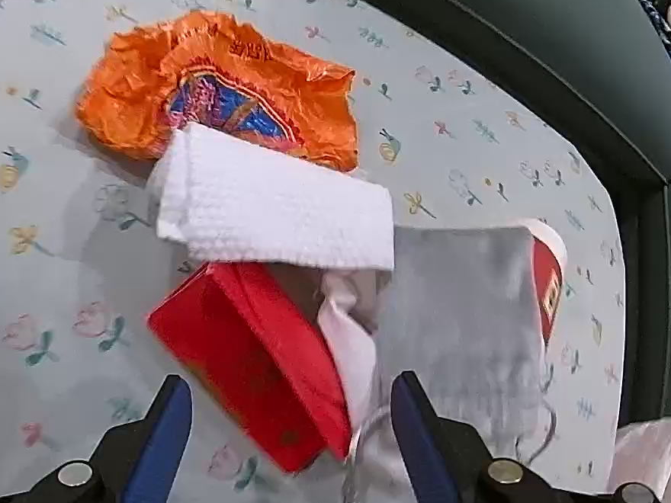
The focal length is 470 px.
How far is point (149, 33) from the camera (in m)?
0.194
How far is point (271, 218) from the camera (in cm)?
16.6
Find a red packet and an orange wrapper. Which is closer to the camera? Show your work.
Red packet: at (296, 382), depth ≈ 16.1 cm
Orange wrapper: at (208, 68), depth ≈ 20.2 cm
Compare the depths: 16.1 < 20.2
Closer: red packet
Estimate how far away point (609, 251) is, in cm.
31.2
